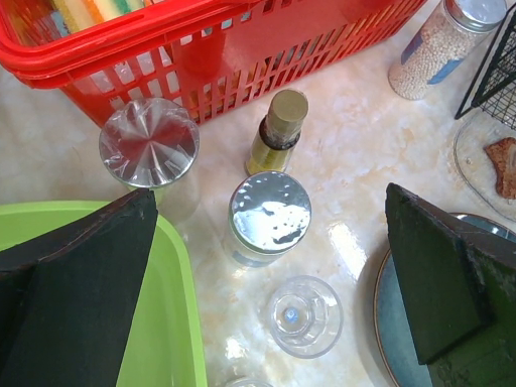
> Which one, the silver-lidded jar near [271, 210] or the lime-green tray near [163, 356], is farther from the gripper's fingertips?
lime-green tray
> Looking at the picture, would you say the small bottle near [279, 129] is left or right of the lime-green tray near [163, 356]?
right
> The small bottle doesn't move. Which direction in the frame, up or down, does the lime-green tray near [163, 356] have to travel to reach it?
up
